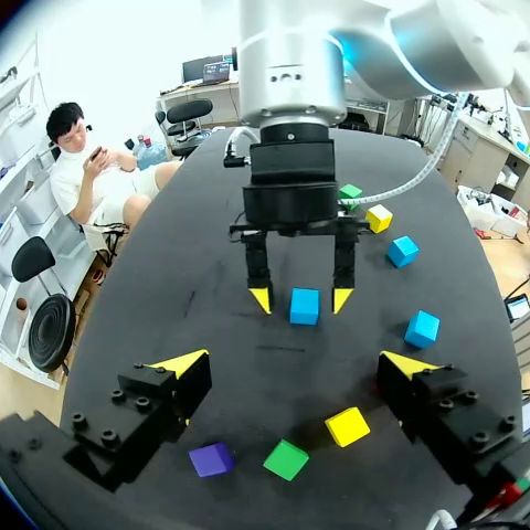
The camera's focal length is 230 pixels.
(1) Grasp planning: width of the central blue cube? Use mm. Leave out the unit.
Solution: 32
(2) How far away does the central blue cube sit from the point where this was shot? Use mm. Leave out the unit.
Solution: 250
